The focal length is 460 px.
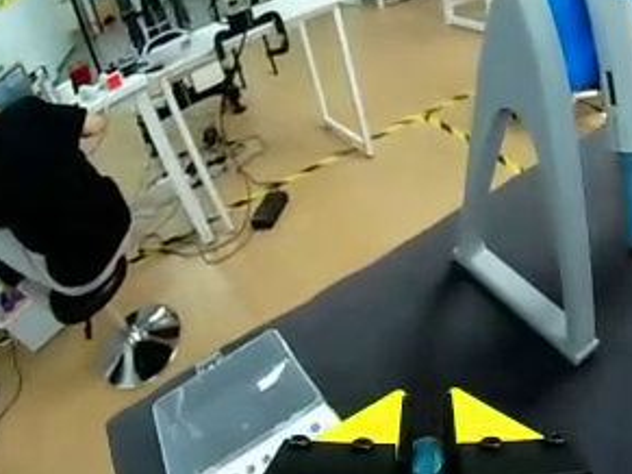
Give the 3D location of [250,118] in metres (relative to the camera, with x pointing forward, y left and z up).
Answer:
(2.770, 0.420, 0.716)

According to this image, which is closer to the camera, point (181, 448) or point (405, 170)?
point (181, 448)

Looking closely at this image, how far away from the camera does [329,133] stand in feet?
7.670

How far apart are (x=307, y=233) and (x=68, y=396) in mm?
1159

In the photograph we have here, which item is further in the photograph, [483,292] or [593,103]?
[593,103]

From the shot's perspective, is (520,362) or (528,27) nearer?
(528,27)

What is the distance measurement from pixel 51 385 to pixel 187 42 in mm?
1401

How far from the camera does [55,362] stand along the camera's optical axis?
1.677 m

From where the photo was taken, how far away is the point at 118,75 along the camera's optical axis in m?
1.478

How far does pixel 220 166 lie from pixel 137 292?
2.862 ft

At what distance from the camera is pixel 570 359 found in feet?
1.029

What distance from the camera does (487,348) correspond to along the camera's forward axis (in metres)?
0.353

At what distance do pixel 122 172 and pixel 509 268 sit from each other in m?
2.827

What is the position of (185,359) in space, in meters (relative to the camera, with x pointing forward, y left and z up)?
(1.494, 0.456, -0.410)

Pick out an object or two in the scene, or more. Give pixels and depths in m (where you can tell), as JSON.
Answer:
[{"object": "tip box", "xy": [239, 451]}, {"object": "stand", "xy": [544, 131], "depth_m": 0.235}]

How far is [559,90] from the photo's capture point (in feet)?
0.719

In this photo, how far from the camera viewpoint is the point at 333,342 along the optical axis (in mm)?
408

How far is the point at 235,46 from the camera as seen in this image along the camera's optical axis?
1.526 metres
